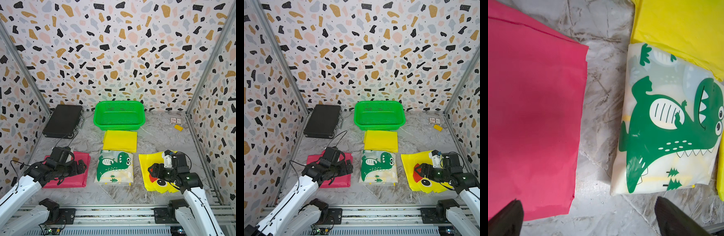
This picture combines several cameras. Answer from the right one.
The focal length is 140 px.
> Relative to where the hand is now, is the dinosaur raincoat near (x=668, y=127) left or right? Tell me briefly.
From the hand's current position, the dinosaur raincoat near (x=668, y=127) is to the right.
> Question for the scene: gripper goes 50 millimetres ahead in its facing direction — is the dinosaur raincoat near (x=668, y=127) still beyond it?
Yep.
